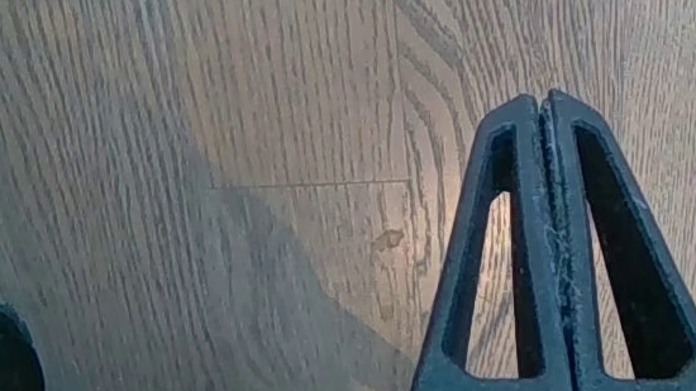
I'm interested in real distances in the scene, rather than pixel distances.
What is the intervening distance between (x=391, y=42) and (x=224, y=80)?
0.322 feet

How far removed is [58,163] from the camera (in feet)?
1.689

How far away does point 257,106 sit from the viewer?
1.568 feet

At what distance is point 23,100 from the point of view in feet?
1.639

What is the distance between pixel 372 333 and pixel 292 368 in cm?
6.2

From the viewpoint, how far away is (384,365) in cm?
54.6

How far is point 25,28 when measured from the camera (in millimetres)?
479

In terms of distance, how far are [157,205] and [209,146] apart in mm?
54

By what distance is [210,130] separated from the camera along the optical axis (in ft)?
1.606

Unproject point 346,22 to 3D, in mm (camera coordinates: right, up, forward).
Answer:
(0, 95, 447)

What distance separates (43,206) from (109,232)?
0.041 meters

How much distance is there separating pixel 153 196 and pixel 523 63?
23.6cm

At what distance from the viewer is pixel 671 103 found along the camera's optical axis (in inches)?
17.12

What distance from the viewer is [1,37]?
0.483m

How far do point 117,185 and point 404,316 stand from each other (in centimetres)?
19.3

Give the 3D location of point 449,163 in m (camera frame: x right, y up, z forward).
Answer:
(0.060, 0.019, 0.474)

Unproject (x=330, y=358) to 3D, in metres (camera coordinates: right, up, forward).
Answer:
(-0.009, -0.107, 0.550)

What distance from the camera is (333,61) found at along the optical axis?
1.504 ft
